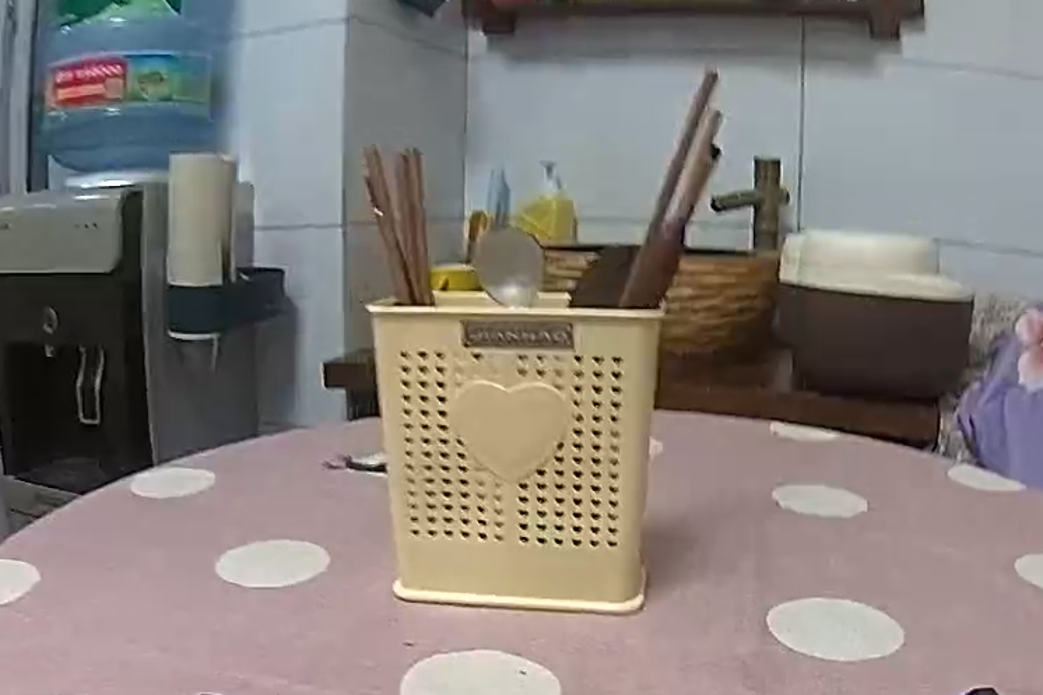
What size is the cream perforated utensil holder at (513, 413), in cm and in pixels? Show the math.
Real size ≈ 13.3 cm
Edges: (384, 441), (648, 458)
Apparent size = √((648 - 384)² + (458 - 441)²) = 265 px
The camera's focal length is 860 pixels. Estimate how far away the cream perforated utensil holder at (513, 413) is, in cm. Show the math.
Distance from the camera = focal length × real size / apparent size = 860 × 13.3 / 265 = 43.2 cm
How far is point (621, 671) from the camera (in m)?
0.386
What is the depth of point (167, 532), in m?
0.531
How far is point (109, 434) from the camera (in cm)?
103.0
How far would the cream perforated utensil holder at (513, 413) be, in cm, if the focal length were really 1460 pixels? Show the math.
Distance from the camera = focal length × real size / apparent size = 1460 × 13.3 / 265 = 73.3 cm
